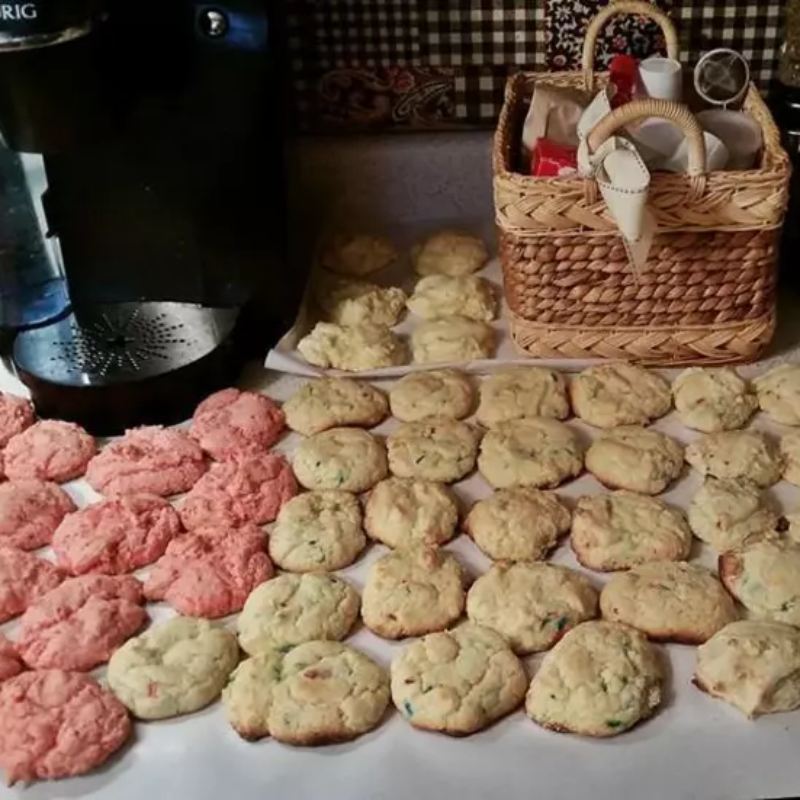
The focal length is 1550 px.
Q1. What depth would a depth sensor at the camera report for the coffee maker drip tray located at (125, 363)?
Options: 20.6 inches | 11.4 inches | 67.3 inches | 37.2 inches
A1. 37.2 inches

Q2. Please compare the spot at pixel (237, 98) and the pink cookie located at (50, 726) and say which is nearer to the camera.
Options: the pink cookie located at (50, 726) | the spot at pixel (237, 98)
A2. the pink cookie located at (50, 726)

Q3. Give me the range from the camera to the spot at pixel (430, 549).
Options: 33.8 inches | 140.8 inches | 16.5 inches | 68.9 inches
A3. 33.8 inches

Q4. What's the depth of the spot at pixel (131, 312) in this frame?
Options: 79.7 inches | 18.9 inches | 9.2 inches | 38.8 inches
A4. 38.8 inches

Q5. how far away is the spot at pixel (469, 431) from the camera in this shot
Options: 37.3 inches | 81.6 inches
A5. 37.3 inches

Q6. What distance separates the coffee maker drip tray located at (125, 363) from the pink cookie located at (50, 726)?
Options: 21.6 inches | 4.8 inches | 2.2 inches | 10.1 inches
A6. 10.1 inches

